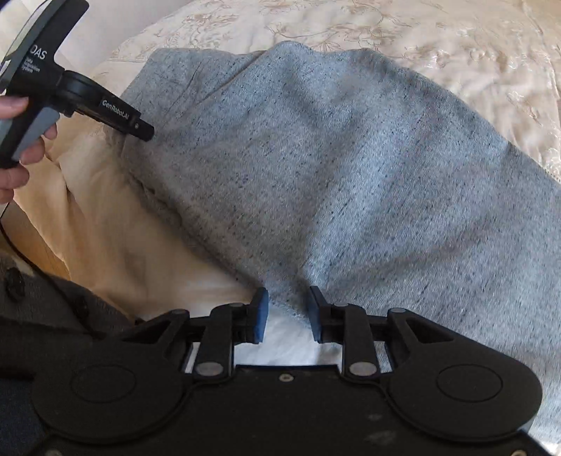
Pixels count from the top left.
Question: Tell me the distance between the surface at (223,293) and the surface at (480,169). Tell me briefly.
Answer: Roughly 18.3 cm.

Question: Along the viewing direction, how far away is the surface at (470,261)? Answer in a sentence.
Answer: I'd estimate 11.9 cm.

Question: How far apart are the surface at (399,142) and the surface at (409,39) in real space, point to point? Tell me briefly.
Answer: Roughly 18.2 cm in a straight line.

